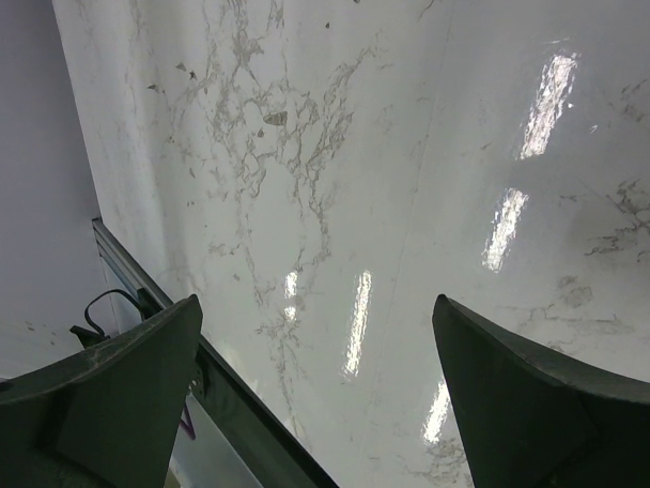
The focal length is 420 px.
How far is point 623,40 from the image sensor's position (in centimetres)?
13.0

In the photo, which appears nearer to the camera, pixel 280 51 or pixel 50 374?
pixel 50 374

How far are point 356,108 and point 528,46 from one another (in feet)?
0.290

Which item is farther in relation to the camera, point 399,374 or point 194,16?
point 194,16

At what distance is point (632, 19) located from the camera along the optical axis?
0.419 ft

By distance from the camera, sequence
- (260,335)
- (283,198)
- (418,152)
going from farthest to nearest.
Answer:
(260,335) → (283,198) → (418,152)

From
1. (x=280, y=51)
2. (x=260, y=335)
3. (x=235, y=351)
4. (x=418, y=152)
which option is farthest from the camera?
(x=235, y=351)

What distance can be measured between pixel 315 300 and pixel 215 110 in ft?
0.538

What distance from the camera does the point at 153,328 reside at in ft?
0.364

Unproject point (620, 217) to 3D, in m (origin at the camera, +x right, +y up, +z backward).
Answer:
(0.103, 0.009, -0.145)

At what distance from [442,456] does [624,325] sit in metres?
0.145

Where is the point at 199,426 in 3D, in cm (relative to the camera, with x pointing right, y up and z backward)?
(-19.6, -28.4, -64.1)

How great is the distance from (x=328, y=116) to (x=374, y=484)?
275 mm

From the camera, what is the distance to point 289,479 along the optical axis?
1.440 ft

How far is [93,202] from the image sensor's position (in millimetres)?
745

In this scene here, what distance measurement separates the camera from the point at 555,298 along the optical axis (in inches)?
6.73

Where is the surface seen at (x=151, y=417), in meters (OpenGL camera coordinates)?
(-0.045, -0.045, -0.106)

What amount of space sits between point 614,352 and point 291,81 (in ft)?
0.688

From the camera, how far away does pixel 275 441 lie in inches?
17.25

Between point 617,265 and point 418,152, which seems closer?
point 617,265

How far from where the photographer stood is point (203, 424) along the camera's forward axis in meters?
0.615

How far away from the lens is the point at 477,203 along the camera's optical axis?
184 mm

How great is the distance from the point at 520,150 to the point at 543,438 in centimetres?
11.9
